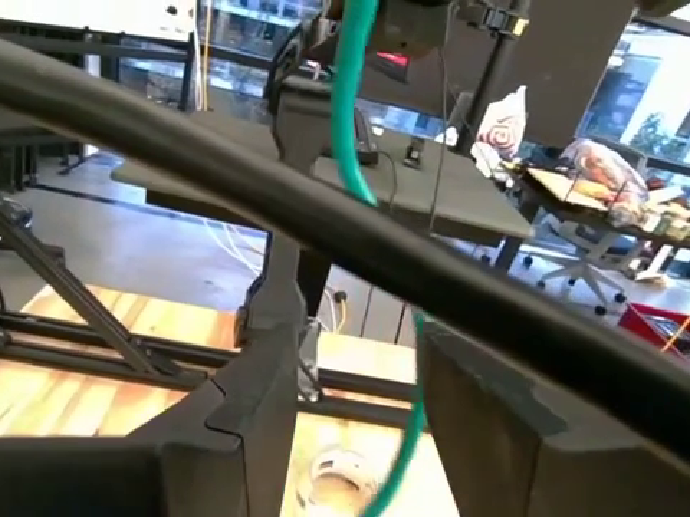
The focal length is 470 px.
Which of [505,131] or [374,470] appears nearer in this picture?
[374,470]

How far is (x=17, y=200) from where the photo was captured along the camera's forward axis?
2.409 meters

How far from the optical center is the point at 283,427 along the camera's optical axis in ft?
0.282

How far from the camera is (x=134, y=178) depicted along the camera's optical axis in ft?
2.673

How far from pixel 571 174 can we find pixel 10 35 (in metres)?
2.794

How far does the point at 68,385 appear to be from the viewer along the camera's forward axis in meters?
0.559

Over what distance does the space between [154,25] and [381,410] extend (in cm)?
285.5

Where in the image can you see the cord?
[350,117]

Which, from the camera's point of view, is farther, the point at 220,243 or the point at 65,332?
the point at 220,243

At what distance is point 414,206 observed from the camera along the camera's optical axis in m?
0.840

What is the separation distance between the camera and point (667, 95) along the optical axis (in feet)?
11.015

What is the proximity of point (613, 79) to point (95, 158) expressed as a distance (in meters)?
3.636

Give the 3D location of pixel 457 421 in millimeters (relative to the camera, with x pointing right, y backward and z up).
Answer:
(20, -84, -29)

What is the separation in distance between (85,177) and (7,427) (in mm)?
2796

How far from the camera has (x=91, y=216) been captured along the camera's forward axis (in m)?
2.463

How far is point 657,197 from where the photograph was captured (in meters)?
2.108

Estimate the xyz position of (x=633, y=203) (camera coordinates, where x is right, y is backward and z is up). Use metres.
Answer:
(1.238, -2.066, 0.238)

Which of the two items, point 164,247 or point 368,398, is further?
point 164,247
